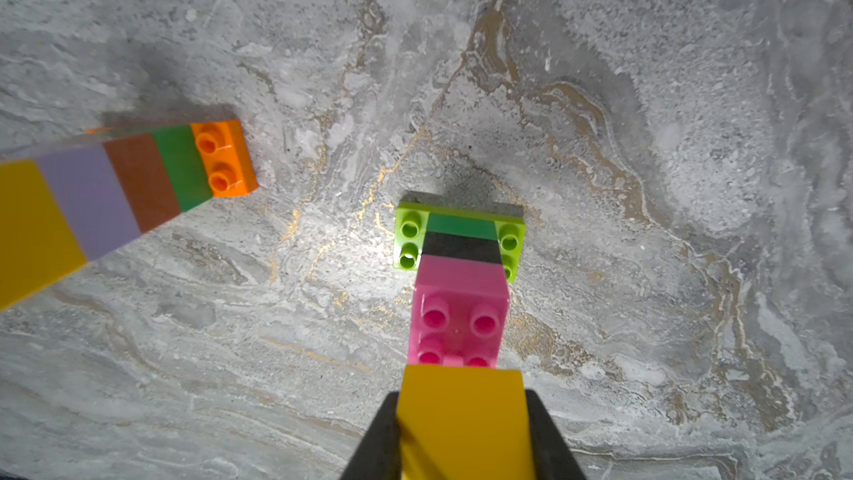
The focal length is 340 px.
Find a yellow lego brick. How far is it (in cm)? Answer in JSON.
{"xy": [460, 412], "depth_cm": 8.2}
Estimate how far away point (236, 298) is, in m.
0.189
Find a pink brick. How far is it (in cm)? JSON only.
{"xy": [460, 296], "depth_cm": 11.2}
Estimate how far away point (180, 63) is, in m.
0.145
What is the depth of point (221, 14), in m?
0.138
